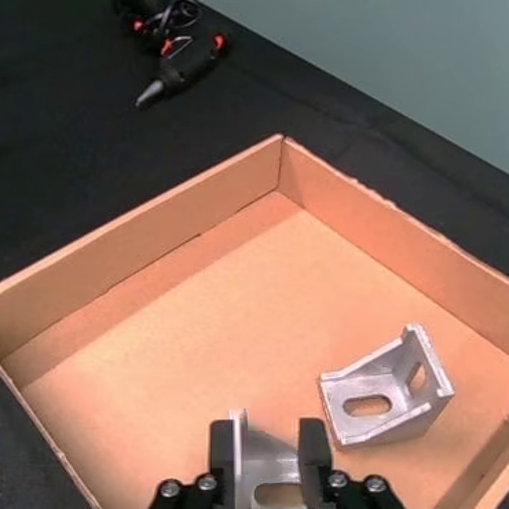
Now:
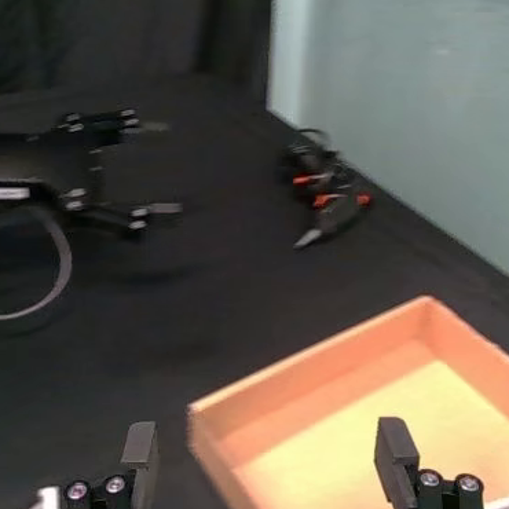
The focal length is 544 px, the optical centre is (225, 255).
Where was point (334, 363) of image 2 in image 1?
[165, 231]
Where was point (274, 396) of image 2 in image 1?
[86, 281]
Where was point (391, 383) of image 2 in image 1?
[242, 244]
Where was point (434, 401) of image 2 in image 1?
[293, 257]
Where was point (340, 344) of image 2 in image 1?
[164, 205]
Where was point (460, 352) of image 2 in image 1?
[321, 197]
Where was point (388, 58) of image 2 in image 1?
out of view
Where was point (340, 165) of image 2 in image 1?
out of view
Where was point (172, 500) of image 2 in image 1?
out of view
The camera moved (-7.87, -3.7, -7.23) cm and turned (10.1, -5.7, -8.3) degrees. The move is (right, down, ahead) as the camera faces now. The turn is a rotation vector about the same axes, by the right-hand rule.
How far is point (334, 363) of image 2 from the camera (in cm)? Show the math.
In image 1: (165, 231)
Lens distortion: small
Without the rotation = (165, 231) rotated by (-10.1, 5.7, 8.3) degrees = (216, 322)
Disparity in x = 216 - 334 = -118 px
Pixels from centre = 216 - 225 = -9 px
Depth = (focal length · move right - pixels from centre · move ahead) / disparity = (544 · (-7.87) - (-9) · (-7.23)) / (-118) = (-4281.28 - 65.07) / (-118) = -4346.35 / (-118) = 36.8 cm
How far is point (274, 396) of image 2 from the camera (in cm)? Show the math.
In image 1: (86, 281)
Lens distortion: small
Without the rotation = (86, 281) rotated by (-10.1, 5.7, 8.3) degrees = (131, 360)
Disparity in x = 131 - 274 = -143 px
Pixels from centre = 131 - 225 = -94 px
Depth = (focal length · move right - pixels from centre · move ahead) / disparity = (544 · (-7.87) - (-94) · (-7.23)) / (-143) = (-4281.28 - 679.62) / (-143) = -4960.9 / (-143) = 34.7 cm
